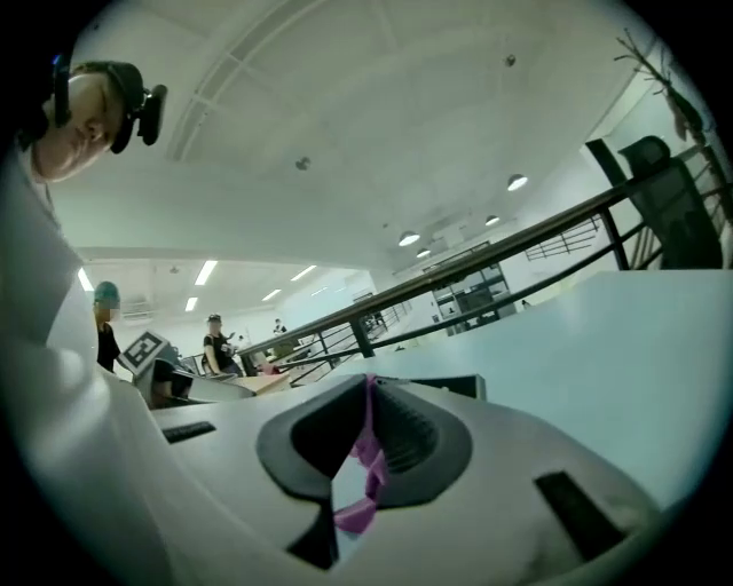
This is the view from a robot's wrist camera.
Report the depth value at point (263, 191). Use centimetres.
Estimated at 244.1 cm.

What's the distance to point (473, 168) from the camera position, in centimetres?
It's about 332.4 cm away.

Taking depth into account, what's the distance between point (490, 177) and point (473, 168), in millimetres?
Looks like 814 mm.

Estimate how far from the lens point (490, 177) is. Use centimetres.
Point (490, 177) sits about 361.8 cm away.

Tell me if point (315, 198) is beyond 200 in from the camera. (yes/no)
no

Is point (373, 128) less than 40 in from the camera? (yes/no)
no

